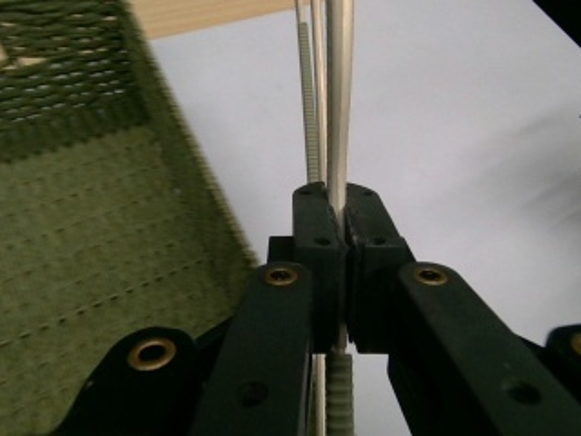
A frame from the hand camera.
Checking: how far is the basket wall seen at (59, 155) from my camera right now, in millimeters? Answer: ~352 millimeters
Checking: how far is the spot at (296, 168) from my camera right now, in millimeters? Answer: ~397 millimeters
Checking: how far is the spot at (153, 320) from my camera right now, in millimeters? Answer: ~306 millimeters
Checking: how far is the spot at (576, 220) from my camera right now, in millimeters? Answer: ~433 millimeters
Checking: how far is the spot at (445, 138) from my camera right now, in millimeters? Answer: ~450 millimeters
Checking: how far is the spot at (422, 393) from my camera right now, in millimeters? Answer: ~68 millimeters
